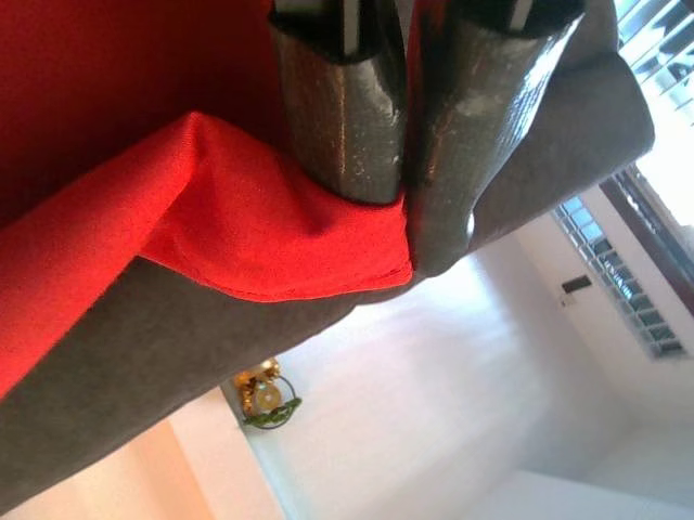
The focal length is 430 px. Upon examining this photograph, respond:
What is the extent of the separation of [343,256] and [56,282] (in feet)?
0.141

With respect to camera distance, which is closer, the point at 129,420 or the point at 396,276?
the point at 396,276

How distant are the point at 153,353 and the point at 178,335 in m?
0.034

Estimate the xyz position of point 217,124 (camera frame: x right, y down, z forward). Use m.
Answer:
(-0.021, -0.022, 0.067)

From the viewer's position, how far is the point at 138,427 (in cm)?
49.7

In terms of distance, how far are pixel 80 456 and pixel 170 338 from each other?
0.156m

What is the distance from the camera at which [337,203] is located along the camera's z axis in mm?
66

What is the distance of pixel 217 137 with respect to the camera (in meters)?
0.066

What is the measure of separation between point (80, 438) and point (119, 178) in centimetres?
51.9

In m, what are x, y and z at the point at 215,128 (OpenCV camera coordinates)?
(-0.021, -0.021, 0.066)

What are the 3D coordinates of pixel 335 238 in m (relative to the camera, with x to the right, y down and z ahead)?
(-0.002, -0.004, 0.068)

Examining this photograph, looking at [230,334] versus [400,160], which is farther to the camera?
[230,334]

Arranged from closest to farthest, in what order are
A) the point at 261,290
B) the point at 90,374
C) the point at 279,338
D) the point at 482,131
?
the point at 482,131, the point at 261,290, the point at 90,374, the point at 279,338

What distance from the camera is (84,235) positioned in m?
0.062

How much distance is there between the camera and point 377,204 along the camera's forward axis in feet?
0.220

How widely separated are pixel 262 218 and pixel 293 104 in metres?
0.018

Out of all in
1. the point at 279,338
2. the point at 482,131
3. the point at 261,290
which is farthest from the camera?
the point at 279,338

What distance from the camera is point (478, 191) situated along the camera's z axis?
0.068 meters

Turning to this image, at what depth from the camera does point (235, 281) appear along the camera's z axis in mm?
73

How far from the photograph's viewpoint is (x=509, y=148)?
60 millimetres

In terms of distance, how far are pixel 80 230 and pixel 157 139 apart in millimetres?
18

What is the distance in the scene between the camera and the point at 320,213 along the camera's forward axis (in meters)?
0.067
